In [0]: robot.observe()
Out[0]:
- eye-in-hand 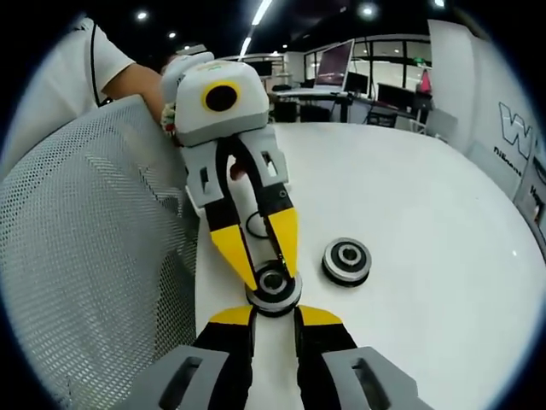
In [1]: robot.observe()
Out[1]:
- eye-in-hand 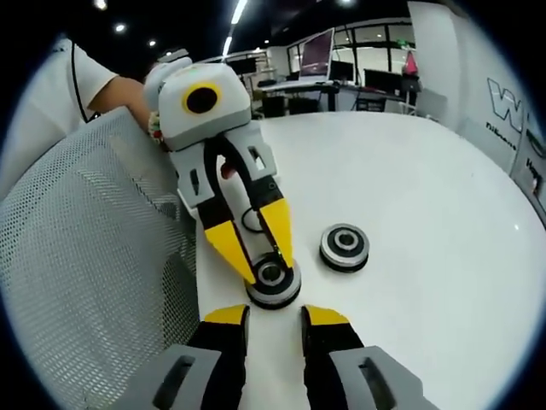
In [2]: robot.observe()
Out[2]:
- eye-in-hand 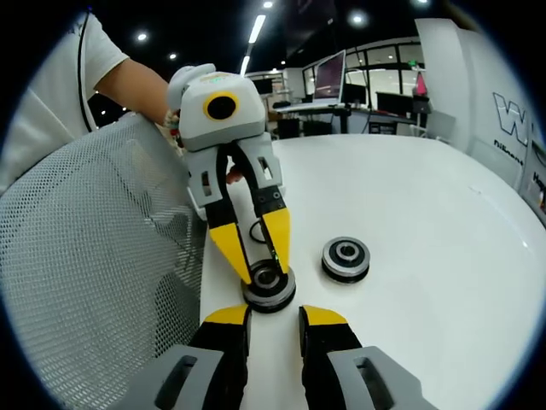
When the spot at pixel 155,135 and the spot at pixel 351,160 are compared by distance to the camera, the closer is the spot at pixel 155,135.
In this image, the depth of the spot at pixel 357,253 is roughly 14cm.
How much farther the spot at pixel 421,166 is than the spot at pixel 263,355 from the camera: 23cm.
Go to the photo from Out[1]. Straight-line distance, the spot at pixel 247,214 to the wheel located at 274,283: 10cm.
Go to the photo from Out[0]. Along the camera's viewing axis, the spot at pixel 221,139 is 14cm out.
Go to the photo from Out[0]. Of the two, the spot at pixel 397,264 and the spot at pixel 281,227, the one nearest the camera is the spot at pixel 281,227.
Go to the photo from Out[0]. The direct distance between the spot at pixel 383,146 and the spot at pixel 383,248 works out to 36cm.
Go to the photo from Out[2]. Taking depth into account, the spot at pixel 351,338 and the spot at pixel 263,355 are 7cm apart.
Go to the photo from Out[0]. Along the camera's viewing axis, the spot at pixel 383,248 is 16cm out.
